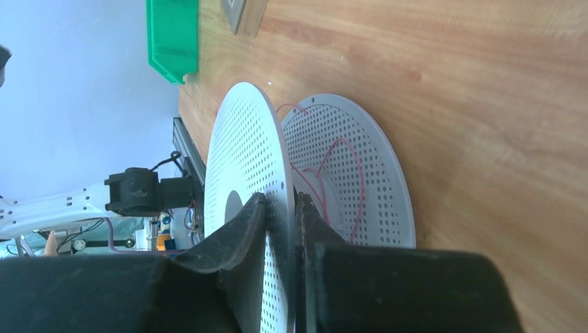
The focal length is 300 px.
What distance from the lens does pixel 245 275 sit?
0.076m

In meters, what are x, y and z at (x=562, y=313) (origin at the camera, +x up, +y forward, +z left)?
(-0.054, 0.107, -0.098)

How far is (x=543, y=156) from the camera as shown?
10.9 cm

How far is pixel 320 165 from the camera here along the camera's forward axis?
224mm

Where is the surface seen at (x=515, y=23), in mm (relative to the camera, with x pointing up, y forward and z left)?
(54, 114, -87)

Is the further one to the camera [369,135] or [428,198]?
[369,135]

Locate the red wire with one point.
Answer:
[362, 182]

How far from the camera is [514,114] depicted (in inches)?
4.58

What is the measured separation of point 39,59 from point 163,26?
1.112 feet

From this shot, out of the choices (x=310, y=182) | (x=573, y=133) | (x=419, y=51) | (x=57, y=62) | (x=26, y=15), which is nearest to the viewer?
(x=573, y=133)

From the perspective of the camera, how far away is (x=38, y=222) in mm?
500

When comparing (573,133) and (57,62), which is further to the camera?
(57,62)

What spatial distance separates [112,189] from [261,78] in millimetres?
379

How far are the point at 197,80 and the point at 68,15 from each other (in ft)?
1.087

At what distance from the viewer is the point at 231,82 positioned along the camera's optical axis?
0.406 m

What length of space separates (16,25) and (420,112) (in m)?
0.805

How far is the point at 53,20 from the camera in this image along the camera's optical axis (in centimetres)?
61.8

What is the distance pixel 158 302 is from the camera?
36mm
